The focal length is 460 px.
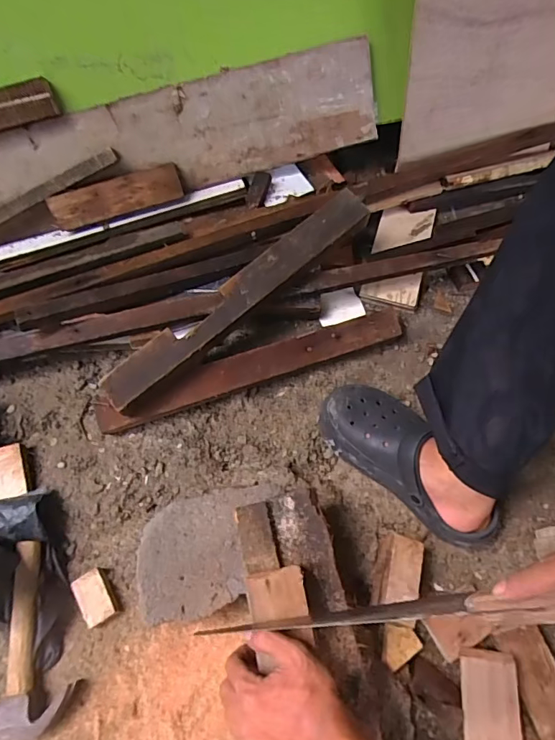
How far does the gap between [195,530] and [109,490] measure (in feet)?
0.59

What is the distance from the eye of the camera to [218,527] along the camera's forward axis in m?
0.57

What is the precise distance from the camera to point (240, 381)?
700 mm

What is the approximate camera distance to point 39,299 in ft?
2.29

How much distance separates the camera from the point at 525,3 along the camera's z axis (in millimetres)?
793

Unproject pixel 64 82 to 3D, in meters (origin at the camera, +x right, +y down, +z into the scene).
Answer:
(-0.349, -0.470, 0.740)

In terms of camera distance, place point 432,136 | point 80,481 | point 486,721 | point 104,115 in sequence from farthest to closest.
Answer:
point 432,136, point 104,115, point 80,481, point 486,721

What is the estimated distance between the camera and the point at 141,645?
0.58 m

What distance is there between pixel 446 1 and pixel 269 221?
43.5cm

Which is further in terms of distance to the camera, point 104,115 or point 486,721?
point 104,115

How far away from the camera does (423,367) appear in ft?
2.44

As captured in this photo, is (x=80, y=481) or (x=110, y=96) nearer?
(x=80, y=481)

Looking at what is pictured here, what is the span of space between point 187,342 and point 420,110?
0.60 metres

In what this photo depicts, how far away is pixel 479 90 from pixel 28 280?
0.86 meters

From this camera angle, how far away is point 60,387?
0.73 m

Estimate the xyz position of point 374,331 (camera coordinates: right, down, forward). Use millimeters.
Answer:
(153, -61, 723)

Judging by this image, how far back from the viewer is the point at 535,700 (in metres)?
0.54

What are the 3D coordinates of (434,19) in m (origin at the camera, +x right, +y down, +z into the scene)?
(0.250, -0.560, 0.726)

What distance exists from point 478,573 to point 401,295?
43.4cm

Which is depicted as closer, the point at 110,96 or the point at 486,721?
the point at 486,721

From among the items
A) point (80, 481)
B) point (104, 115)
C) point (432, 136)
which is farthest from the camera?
point (432, 136)

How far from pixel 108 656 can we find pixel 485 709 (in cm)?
44.5

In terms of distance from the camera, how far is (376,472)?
2.048 feet
